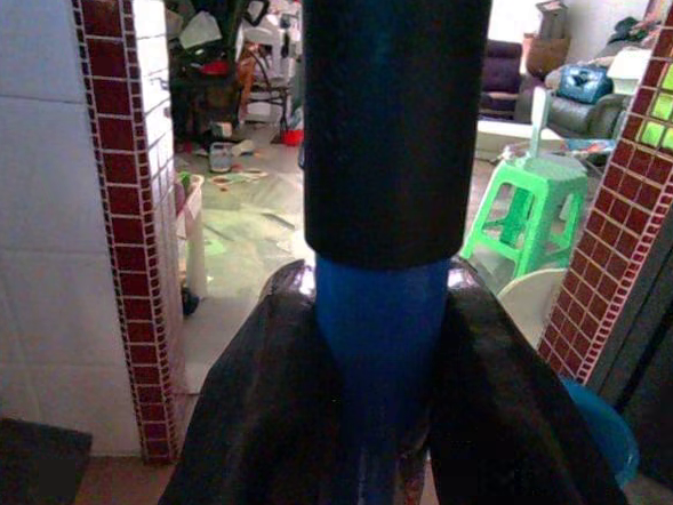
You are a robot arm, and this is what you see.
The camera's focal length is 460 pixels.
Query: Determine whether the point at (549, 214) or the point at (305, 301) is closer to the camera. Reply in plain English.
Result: Measured from the camera, the closer of the point at (549, 214) and the point at (305, 301) is the point at (305, 301).
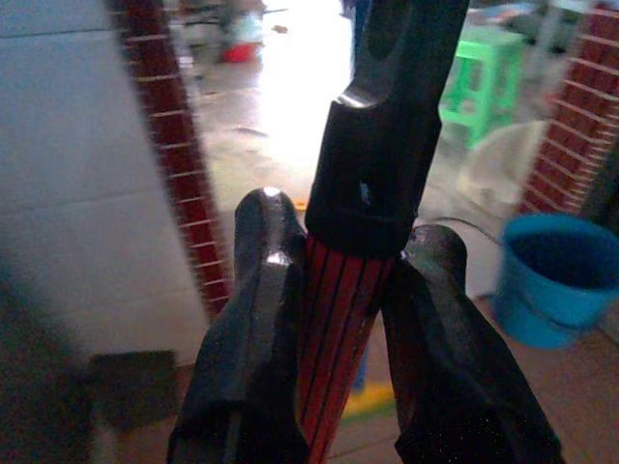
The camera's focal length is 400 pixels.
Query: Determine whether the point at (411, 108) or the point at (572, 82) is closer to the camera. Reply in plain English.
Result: Measured from the camera, the closer of the point at (411, 108) and the point at (572, 82) is the point at (411, 108).
